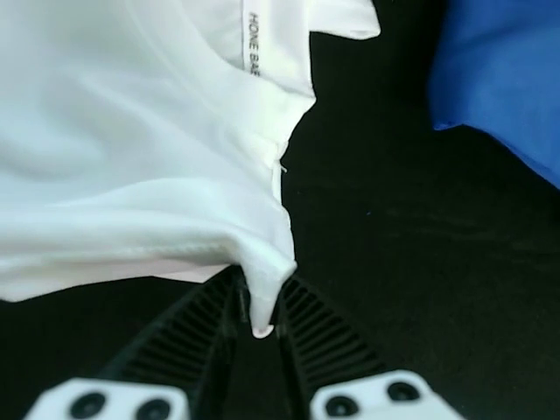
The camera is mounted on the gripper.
does the point at (150, 276) exceed 32 centimeters in distance from the camera
(yes/no)
No.
does the point at (185, 38) exceed 20 centimeters in distance from the camera
(yes/no)
No.
does the point at (315, 152) exceed 7 centimeters in distance from the camera
(yes/no)
Yes.
does the point at (517, 70) exceed 20 centimeters in distance from the camera
(yes/no)
No.
does the point at (517, 92) exceed 8 centimeters in distance from the camera
(yes/no)
Yes.
